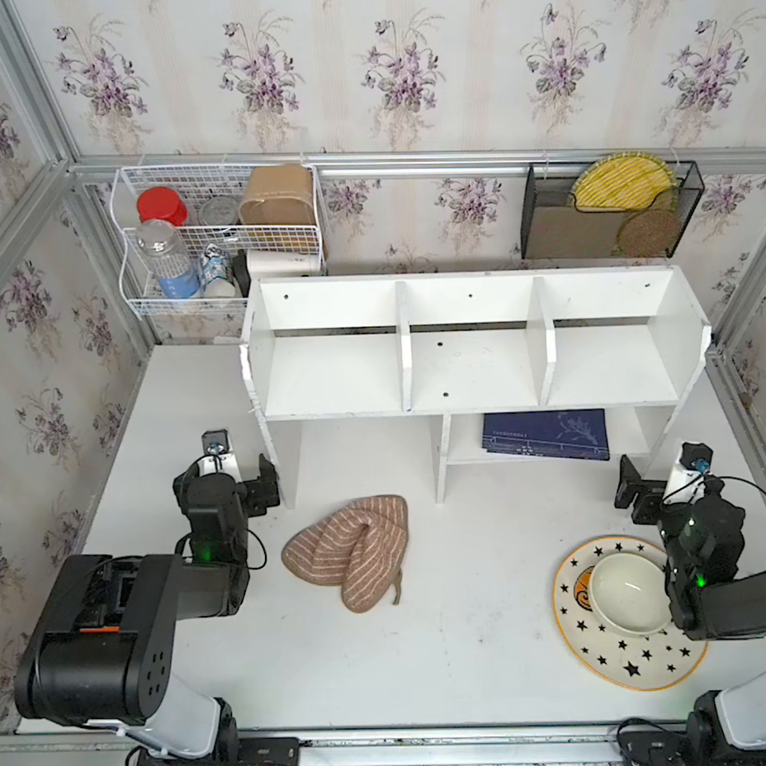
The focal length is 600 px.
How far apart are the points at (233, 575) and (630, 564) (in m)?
0.541
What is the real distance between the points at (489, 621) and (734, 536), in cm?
35.4
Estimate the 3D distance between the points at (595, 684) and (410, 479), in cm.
40.2
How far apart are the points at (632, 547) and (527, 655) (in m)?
0.236
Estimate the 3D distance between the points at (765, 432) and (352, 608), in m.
0.841
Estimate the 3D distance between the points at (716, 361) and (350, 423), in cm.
75.9
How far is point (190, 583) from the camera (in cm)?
59.5
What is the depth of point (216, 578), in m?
0.664
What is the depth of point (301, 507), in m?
0.988
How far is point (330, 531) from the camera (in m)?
0.899
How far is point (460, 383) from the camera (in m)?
0.838
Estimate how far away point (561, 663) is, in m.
0.833
